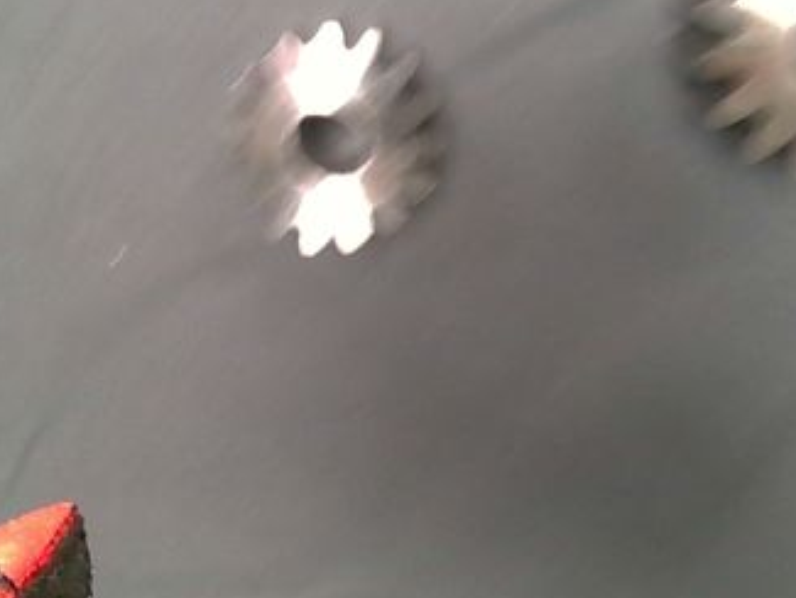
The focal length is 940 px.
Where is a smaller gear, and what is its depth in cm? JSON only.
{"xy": [341, 136], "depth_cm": 18.3}
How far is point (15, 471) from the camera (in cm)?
23.8
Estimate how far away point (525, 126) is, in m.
0.198
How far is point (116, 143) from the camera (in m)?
0.205
